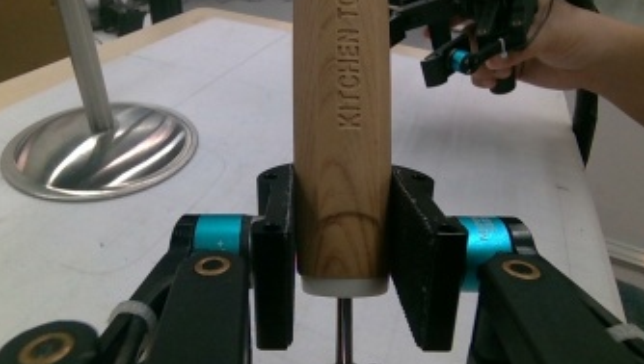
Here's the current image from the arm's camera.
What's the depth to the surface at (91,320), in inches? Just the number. 8.3
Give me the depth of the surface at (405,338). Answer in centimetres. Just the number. 22.5
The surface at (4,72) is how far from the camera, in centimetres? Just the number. 159.0
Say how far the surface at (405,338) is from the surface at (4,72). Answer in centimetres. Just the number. 195.9
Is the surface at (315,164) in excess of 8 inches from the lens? No.
